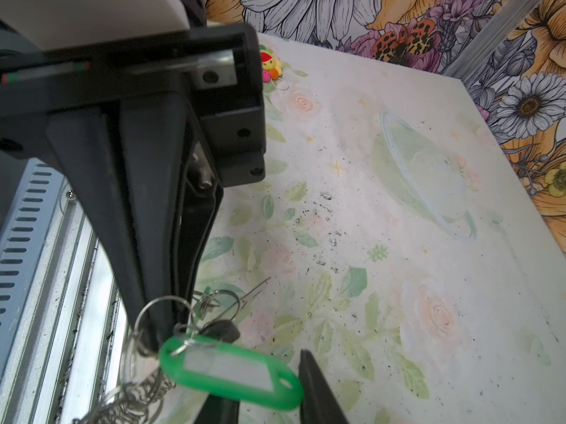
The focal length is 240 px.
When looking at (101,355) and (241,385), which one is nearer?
(241,385)

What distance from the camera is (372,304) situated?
31.0cm

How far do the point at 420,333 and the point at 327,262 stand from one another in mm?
142

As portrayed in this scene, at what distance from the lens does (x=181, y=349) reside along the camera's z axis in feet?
0.235

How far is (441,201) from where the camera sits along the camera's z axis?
438 mm

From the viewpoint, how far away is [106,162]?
0.244 ft

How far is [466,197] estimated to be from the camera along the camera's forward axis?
1.524 ft

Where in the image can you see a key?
(223, 330)

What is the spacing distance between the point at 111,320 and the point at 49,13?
0.240 meters

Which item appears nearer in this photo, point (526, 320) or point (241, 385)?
point (241, 385)

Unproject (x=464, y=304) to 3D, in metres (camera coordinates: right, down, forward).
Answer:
(0.256, 0.123, 0.353)

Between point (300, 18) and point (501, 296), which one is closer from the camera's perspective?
point (501, 296)

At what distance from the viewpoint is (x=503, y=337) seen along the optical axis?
347 millimetres

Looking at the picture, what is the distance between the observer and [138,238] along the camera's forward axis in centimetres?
7.5

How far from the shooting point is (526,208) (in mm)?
503

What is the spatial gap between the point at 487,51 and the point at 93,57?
87.2cm

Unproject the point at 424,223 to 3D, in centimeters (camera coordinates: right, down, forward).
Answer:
(22.5, 1.9, 40.2)

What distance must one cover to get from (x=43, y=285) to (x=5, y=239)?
63mm
